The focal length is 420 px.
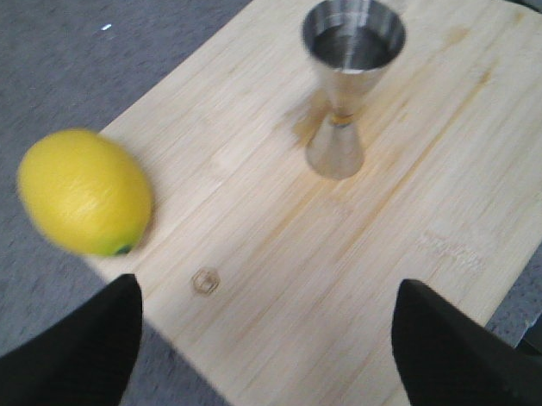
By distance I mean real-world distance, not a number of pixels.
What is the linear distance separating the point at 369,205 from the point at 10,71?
12.51 inches

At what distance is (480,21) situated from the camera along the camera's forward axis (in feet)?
1.111

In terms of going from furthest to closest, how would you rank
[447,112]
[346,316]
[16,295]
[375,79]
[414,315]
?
1. [447,112]
2. [16,295]
3. [346,316]
4. [375,79]
5. [414,315]

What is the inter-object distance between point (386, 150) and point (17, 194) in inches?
10.56

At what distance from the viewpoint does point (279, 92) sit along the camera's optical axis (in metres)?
0.320

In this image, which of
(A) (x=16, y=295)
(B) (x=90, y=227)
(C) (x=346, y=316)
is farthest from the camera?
(A) (x=16, y=295)

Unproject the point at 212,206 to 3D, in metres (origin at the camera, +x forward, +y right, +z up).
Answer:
(0.283, -0.039, -0.002)

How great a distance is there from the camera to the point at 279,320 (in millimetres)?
254

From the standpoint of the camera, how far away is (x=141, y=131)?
0.308m

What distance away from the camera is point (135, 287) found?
4.16 inches

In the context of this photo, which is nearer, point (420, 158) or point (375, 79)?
point (375, 79)

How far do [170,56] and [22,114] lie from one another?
127mm

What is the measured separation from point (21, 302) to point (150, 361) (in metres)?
0.096

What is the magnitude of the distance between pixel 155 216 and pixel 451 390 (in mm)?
226

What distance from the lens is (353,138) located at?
264 millimetres

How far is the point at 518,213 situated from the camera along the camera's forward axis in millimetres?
274

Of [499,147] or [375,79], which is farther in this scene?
[499,147]

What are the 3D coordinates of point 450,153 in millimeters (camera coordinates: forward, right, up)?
(293, 123, 34)

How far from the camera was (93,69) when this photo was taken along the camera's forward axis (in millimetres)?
358

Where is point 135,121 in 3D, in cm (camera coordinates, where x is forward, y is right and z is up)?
(31.2, -10.0, 6.0)

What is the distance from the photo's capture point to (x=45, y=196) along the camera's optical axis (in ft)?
0.744

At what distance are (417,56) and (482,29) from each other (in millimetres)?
60

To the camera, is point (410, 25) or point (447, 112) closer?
point (447, 112)
